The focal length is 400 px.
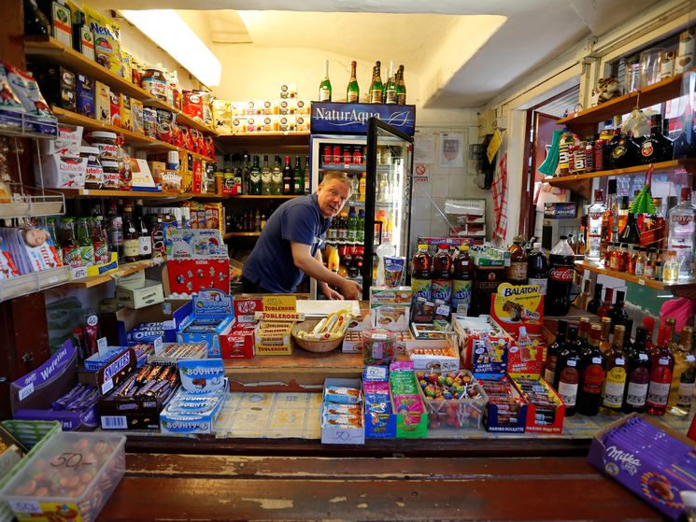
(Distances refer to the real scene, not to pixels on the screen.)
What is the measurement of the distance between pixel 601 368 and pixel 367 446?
98cm

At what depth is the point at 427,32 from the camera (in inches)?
174

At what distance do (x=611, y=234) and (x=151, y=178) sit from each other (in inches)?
119

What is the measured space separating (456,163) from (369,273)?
3.18 m

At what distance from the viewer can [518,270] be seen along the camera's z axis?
6.90 ft

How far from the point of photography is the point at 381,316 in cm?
201

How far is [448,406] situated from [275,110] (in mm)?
4050

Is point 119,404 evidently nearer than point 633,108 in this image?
Yes

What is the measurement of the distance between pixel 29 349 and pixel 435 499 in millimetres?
1731

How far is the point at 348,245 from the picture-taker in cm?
476

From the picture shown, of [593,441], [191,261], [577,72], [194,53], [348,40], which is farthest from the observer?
[348,40]

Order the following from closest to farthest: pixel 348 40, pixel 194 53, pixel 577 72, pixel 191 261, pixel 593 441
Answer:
1. pixel 593 441
2. pixel 191 261
3. pixel 577 72
4. pixel 194 53
5. pixel 348 40

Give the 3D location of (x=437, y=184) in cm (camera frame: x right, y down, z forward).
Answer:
(122, -103, 542)

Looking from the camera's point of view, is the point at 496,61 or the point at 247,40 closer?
the point at 496,61

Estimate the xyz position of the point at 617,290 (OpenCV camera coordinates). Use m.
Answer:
(1.41, 0.16, 2.07)

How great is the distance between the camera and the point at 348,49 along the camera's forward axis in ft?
17.1

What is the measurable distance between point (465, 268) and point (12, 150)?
2110mm

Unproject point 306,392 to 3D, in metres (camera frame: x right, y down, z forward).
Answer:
(-0.18, 0.57, 1.74)

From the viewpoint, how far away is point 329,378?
173cm

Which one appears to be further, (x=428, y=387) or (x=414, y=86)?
(x=414, y=86)

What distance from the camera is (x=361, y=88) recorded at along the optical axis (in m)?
5.54

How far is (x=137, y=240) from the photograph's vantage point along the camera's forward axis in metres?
2.73

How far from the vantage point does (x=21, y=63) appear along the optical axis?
171 centimetres
